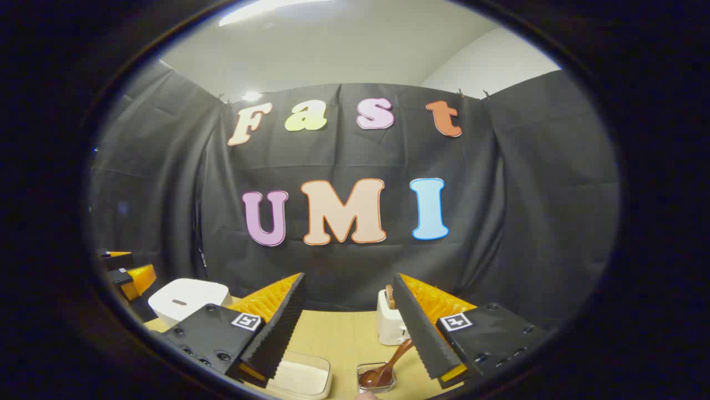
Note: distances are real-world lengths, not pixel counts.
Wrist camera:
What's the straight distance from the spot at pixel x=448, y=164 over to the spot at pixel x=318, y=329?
104.8 cm
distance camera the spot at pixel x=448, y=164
83.5 cm
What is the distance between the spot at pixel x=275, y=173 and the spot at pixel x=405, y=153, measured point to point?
66.4 cm
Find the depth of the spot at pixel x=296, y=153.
82.8 cm
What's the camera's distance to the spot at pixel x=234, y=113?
73.0 cm
